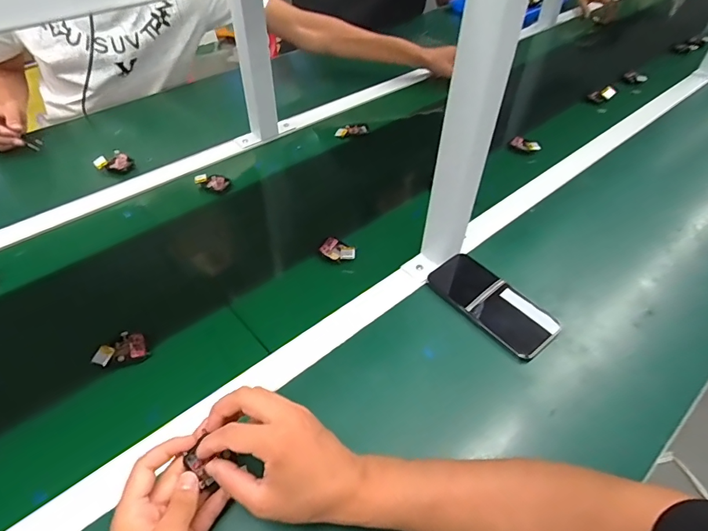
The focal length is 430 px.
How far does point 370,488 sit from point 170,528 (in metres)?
0.151

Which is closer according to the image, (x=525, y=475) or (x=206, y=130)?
(x=525, y=475)

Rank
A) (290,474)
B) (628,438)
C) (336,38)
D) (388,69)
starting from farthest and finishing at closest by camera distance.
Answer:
(388,69) > (336,38) > (628,438) > (290,474)

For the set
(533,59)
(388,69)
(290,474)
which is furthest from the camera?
(533,59)

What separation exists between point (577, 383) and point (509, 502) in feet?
0.689

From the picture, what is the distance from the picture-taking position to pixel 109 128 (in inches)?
37.40

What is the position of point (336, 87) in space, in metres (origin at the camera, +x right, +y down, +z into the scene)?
(-0.052, -0.501, 1.224)

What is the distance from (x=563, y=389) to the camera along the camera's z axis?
1.607 feet

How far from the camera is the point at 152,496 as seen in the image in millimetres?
342

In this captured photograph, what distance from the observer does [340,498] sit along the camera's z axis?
1.094ft

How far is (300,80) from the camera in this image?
50.82 inches

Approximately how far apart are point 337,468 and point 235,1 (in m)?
0.656

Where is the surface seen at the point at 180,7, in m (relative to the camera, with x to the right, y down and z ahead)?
(-0.337, -0.498, 0.830)

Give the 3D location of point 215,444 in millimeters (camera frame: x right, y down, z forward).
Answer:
(-110, 142, 342)

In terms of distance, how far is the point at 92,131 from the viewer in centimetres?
92.1

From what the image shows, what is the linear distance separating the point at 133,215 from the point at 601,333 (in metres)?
0.672

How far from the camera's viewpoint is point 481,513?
336 millimetres

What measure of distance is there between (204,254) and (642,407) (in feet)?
3.301

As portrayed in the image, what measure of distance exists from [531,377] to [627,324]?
0.461 ft

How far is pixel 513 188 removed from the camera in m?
0.827

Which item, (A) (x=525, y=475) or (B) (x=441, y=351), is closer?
(A) (x=525, y=475)

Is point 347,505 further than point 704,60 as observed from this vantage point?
No

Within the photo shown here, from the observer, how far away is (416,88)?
98.0 centimetres
